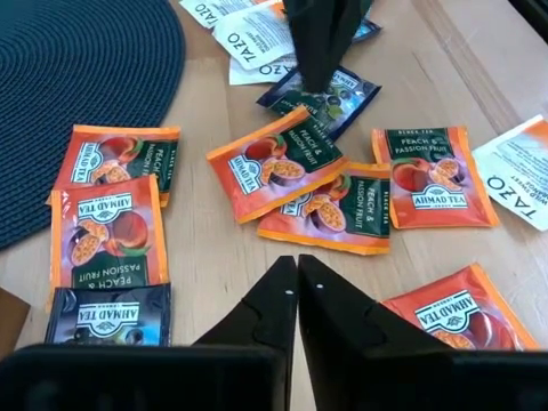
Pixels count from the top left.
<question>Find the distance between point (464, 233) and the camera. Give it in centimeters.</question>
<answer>22.4 cm</answer>
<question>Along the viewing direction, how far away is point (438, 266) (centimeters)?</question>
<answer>21.3 cm</answer>
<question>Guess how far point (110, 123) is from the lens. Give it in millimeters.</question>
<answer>264 mm</answer>
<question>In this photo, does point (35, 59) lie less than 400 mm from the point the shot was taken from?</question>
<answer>yes</answer>
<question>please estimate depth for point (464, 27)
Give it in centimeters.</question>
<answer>34.2 cm</answer>
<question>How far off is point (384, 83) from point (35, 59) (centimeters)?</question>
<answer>28.9 cm</answer>
